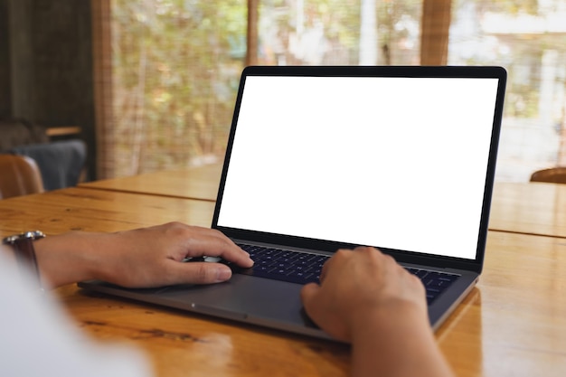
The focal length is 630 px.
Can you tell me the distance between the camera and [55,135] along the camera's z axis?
5.11m

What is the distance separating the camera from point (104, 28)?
4.86 meters

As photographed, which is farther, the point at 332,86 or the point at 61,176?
the point at 61,176

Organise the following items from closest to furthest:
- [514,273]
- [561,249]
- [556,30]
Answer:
1. [514,273]
2. [561,249]
3. [556,30]

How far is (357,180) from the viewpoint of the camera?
2.90ft

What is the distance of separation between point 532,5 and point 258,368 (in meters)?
3.58

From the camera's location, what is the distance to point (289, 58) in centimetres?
430

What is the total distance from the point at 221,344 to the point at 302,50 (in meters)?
3.82

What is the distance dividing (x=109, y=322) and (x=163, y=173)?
1204mm

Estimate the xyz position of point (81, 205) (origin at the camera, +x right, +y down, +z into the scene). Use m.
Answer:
(-0.42, 0.04, 1.32)

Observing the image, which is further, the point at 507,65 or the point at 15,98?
the point at 15,98

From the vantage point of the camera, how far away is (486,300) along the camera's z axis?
73 cm

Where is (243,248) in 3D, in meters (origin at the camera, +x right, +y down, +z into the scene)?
(-0.06, 0.08, 0.89)

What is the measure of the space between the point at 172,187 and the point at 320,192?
76 cm

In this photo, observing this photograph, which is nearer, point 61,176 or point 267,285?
point 267,285

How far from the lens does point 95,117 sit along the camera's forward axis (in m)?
5.11

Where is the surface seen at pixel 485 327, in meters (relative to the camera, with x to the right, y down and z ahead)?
(0.21, 0.14, 0.64)

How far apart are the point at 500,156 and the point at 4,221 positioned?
3242 millimetres

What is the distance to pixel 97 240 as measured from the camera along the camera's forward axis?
0.73m

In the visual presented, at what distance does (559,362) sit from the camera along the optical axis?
56 cm

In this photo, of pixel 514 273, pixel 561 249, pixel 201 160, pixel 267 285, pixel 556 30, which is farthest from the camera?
pixel 201 160

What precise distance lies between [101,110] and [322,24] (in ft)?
6.28

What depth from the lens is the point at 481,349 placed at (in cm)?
59
